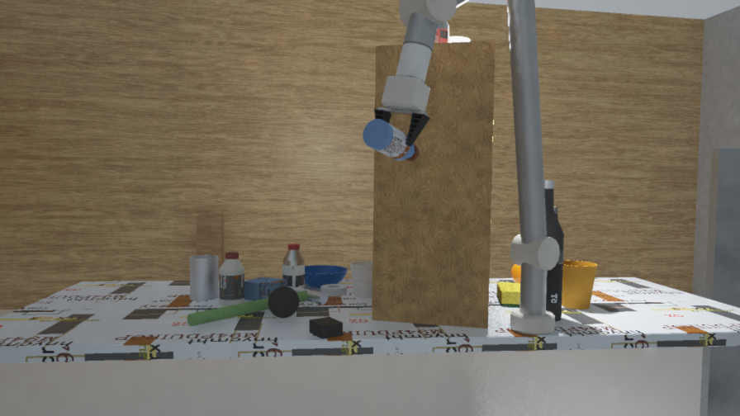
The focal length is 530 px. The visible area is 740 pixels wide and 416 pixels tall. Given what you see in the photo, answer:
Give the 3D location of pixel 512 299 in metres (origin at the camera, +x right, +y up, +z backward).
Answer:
(0.339, -0.217, -1.253)

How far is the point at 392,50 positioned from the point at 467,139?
0.24 m

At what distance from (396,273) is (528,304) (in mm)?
270

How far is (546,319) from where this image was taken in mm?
1019

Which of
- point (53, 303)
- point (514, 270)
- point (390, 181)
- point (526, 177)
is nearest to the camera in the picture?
point (526, 177)

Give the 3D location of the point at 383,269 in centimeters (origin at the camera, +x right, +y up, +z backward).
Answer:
(2.9, -12.9, -110.6)

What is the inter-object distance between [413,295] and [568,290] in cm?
40.7

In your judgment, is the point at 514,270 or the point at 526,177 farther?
the point at 514,270

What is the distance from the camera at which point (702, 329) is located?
3.534 feet

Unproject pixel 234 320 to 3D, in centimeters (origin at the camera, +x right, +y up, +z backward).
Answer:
(-28.3, -23.5, -109.7)

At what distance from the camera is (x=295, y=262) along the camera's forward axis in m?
1.34

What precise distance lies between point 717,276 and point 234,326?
6.726 ft

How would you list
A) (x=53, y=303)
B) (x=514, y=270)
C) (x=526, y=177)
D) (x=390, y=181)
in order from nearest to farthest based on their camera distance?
(x=526, y=177) < (x=390, y=181) < (x=53, y=303) < (x=514, y=270)

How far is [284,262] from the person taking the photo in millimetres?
1350

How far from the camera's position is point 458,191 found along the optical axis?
3.490ft

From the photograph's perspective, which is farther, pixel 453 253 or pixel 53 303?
pixel 53 303

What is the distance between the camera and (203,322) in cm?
105.9

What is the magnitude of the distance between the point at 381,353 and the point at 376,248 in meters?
0.23

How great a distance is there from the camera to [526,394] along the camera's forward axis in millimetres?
2473

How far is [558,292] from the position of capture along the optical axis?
3.692ft

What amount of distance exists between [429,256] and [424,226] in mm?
62

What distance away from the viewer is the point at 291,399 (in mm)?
2389
